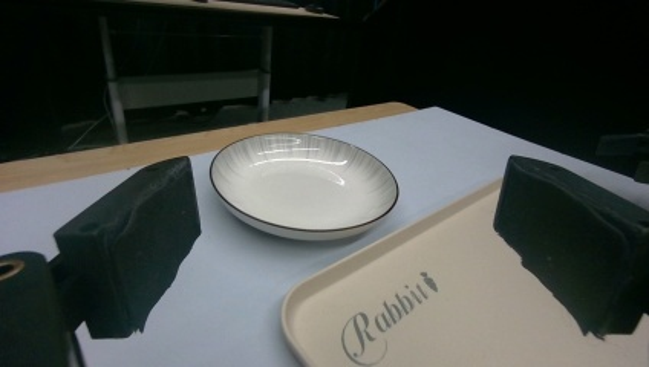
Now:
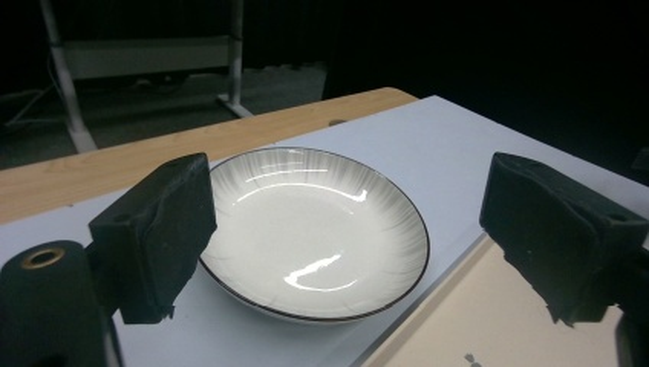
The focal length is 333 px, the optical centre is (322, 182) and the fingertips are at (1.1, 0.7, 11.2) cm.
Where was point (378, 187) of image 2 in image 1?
[365, 162]
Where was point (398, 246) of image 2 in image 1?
[376, 202]
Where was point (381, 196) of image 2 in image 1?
[367, 169]
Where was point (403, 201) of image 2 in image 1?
[383, 170]
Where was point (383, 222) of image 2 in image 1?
[367, 188]
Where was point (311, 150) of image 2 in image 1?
[312, 136]
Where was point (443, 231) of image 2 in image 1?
[422, 199]
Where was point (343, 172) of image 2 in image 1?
[337, 152]
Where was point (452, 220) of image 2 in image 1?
[432, 193]
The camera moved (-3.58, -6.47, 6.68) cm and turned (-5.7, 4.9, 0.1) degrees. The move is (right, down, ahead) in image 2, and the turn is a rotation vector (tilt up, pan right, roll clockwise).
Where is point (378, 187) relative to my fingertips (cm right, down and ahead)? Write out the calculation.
Same point in image 1: (365, 162)
Lens distortion: small
Without the rotation = (365, 162) rotated by (5.7, -4.9, -0.1) degrees = (337, 129)
Disparity in y = 129 - 187 = -58 px
Pixels from centre = 129 - 182 = -53 px
Depth = (focal length × move down - pixels from centre × move ahead) / disparity = (333 × (-6.47) - (-53) × 6.68) / (-58) = (-2154.51 - (-354.04)) / (-58) = -1800.47 / (-58) = 31.0 cm
Right of the camera = (x - centre x) × depth / focal length = (378 - 322) × 31.0 / 333 = 5.2 cm
Down from the camera = (y - centre y) × depth / focal length = (187 - 182) × 31.0 / 333 = 0.5 cm
Offset = (right, down, depth) - fingertips = (5.2, 0.5, 31.0) - (1.1, 0.7, 11.2) = (4.1, -0.2, 19.8) cm
Between the fingers? no
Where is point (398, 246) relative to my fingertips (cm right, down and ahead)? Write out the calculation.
Same point in image 1: (376, 202)
Lens distortion: small
Without the rotation = (376, 202) rotated by (5.7, -4.9, -0.1) degrees = (347, 169)
Disparity in y = 169 - 246 = -77 px
Pixels from centre = 169 - 182 = -13 px
Depth = (focal length × move down - pixels from centre × move ahead) / disparity = (333 × (-6.47) - (-13) × 6.68) / (-77) = (-2154.51 - (-86.84)) / (-77) = -2067.67 / (-77) = 26.9 cm
Right of the camera = (x - centre x) × depth / focal length = (398 - 322) × 26.9 / 333 = 6.1 cm
Down from the camera = (y - centre y) × depth / focal length = (246 - 182) × 26.9 / 333 = 5.2 cm
Offset = (right, down, depth) - fingertips = (6.1, 5.2, 26.9) - (1.1, 0.7, 11.2) = (5.0, 4.5, 15.7) cm
Between the fingers? no
